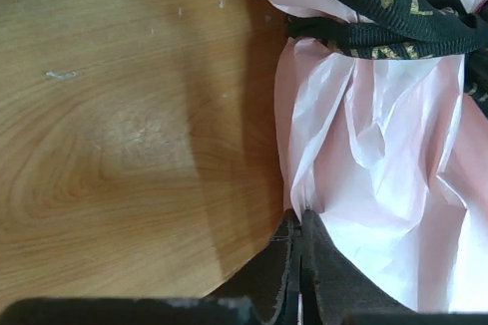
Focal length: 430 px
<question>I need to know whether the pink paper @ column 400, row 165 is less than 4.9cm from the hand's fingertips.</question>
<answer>Yes.</answer>
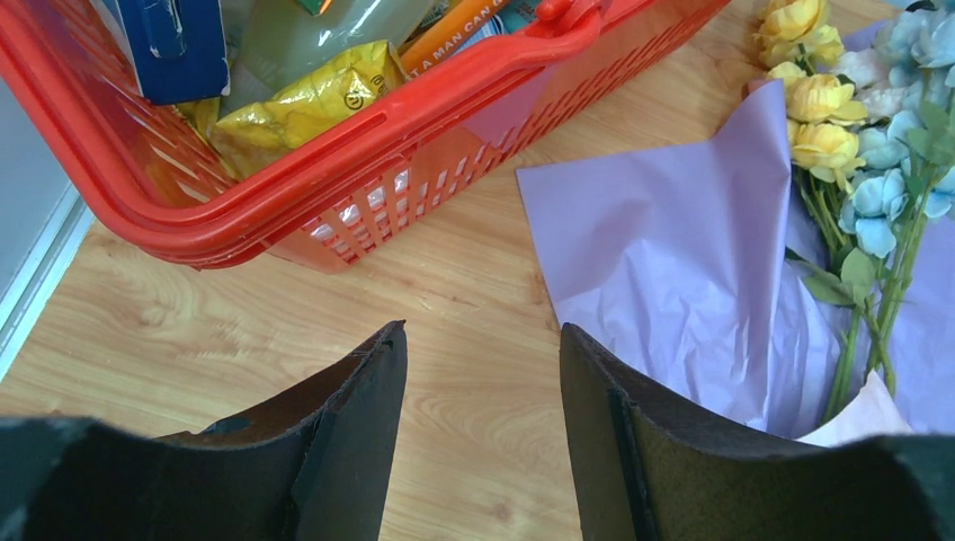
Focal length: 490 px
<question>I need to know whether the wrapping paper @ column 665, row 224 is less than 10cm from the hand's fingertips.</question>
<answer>No.</answer>
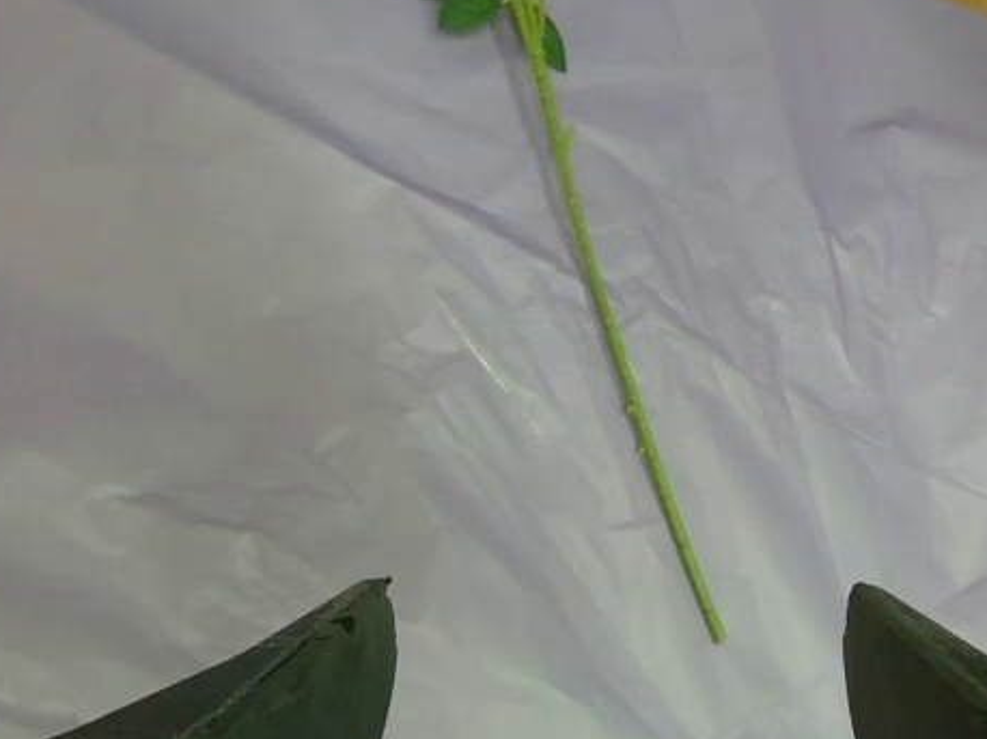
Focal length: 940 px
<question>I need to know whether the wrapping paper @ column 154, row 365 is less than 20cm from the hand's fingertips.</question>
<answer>No.</answer>
